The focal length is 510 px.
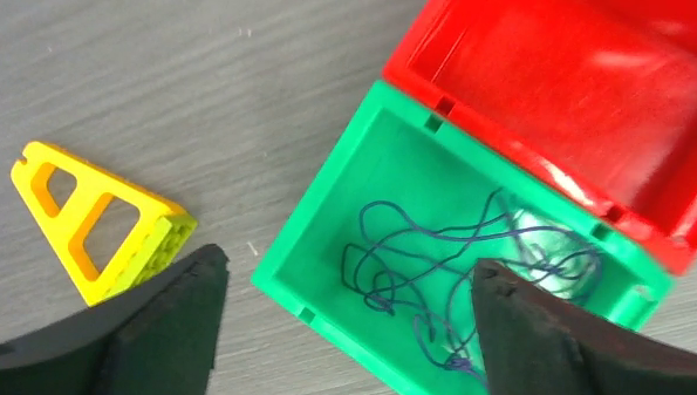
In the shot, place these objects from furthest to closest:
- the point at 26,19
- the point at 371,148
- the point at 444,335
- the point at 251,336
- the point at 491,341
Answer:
the point at 26,19 > the point at 251,336 > the point at 444,335 > the point at 371,148 > the point at 491,341

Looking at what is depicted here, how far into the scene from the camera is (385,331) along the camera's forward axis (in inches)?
11.06

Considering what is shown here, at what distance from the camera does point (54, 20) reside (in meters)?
0.379

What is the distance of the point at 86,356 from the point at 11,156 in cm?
38.8

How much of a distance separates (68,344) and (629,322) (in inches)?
10.27

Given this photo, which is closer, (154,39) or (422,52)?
(422,52)

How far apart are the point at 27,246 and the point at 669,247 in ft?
1.385

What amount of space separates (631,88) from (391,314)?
193mm

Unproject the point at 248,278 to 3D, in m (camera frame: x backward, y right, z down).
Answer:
(-0.344, -0.067, 0.055)

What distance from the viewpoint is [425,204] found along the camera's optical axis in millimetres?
314

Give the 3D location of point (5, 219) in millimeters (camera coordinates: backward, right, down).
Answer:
(-390, -263, 17)

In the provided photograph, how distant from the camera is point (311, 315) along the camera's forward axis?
0.250 meters

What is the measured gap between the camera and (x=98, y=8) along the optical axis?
370 mm

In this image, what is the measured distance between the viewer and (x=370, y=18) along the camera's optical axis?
324 mm

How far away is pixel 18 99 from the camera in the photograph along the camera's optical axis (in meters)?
0.387

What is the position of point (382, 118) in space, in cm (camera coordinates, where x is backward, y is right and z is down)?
(-25.8, 1.8, -4.0)

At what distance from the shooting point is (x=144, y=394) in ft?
0.290

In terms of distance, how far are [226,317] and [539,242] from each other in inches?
8.29

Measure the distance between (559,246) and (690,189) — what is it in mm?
74

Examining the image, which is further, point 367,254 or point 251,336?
point 251,336

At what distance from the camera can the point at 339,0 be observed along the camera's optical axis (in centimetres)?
32.8

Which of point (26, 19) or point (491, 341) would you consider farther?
point (26, 19)

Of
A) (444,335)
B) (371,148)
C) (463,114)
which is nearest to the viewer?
(463,114)
